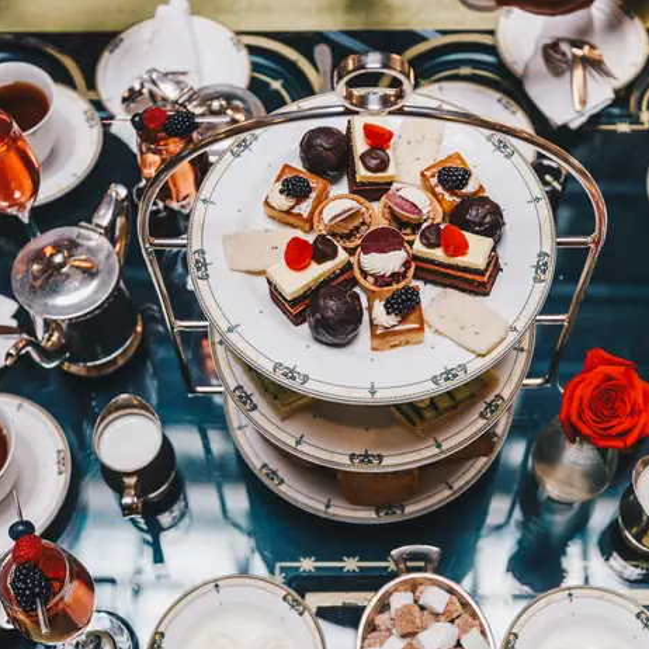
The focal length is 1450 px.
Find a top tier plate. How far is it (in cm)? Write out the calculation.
Pixel: (357, 358)
Edge pixels: (191, 274), (554, 266)
Size in pixels = sqrt((554 - 191)^2 + (274 - 266)^2) = 363 px
Physical size ≈ 27.1 cm
Distance = focal length * physical size / size in pixels = 1450 * 27.1 / 363 = 108.3 cm
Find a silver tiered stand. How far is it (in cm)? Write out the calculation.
Pixel: (368, 94)
Edge pixels: (145, 191), (596, 187)
Size in pixels = sqrt((596 - 145)^2 + (191 - 187)^2) = 451 px
Physical size ≈ 32.2 cm
Distance = focal length * physical size / size in pixels = 1450 * 32.2 / 451 = 103.5 cm
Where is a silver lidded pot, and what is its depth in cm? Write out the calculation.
Pixel: (79, 292)
Edge pixels: (70, 372), (111, 184)
Size in pixels = sqrt((111 - 70)^2 + (372 - 184)^2) = 192 px
Physical size ≈ 16.7 cm
Distance = focal length * physical size / size in pixels = 1450 * 16.7 / 192 = 126.1 cm
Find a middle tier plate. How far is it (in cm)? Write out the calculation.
Pixel: (371, 423)
Edge pixels: (247, 420), (509, 409)
Size in pixels = sqrt((509 - 247)^2 + (420 - 409)^2) = 262 px
Physical size ≈ 20.2 cm
Distance = focal length * physical size / size in pixels = 1450 * 20.2 / 262 = 111.8 cm
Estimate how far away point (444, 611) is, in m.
1.127
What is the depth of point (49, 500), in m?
1.197
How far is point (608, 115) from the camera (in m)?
1.402
